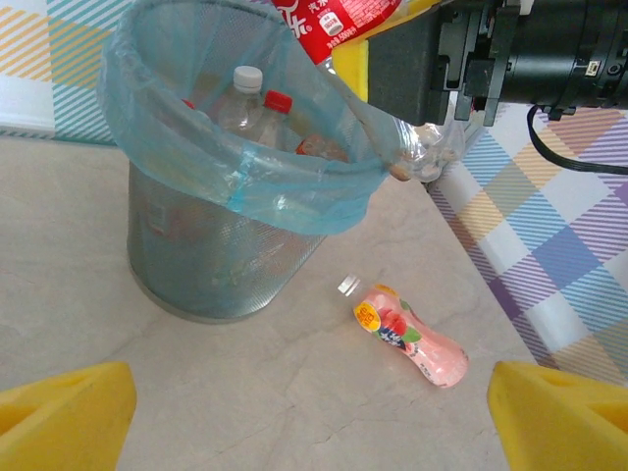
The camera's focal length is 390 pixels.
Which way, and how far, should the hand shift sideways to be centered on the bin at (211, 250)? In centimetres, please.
Left by 9.0 centimetres.

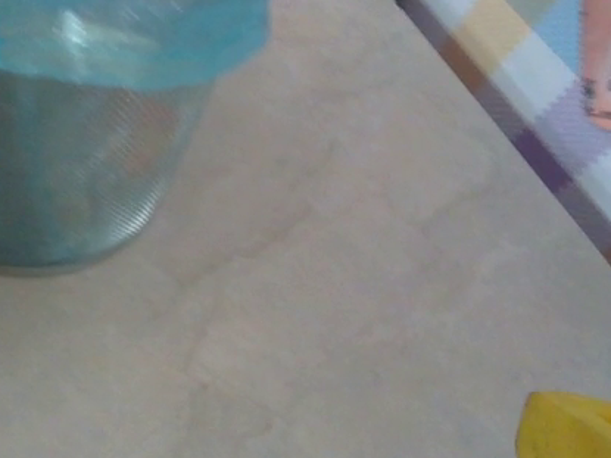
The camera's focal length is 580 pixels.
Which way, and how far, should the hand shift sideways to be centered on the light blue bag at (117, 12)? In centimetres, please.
Left by 4.5 centimetres.

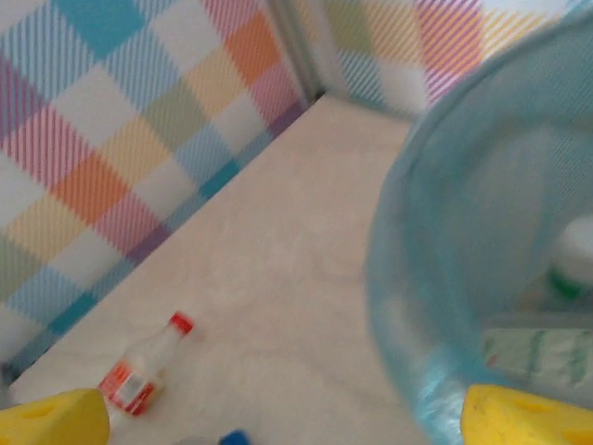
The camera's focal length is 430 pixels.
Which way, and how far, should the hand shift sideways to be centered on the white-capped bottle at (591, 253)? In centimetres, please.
Right by 21.1 centimetres.

